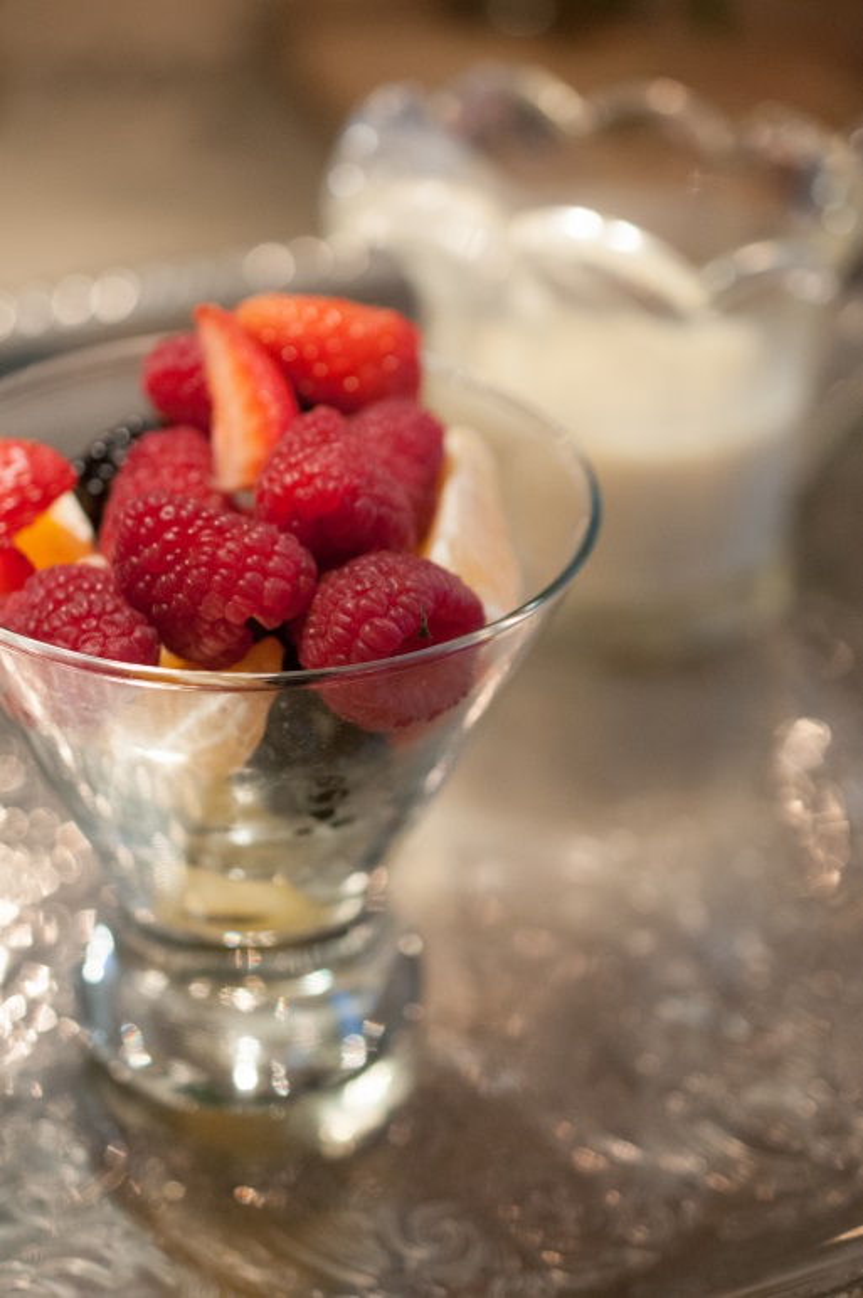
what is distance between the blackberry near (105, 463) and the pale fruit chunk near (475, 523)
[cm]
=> 4.7
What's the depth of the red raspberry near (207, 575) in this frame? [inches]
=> 9.6
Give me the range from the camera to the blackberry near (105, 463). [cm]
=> 28.0
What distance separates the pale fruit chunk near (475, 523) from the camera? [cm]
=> 27.4
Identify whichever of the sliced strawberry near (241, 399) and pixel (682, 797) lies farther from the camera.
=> pixel (682, 797)
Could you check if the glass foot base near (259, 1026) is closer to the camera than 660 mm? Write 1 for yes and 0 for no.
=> 1
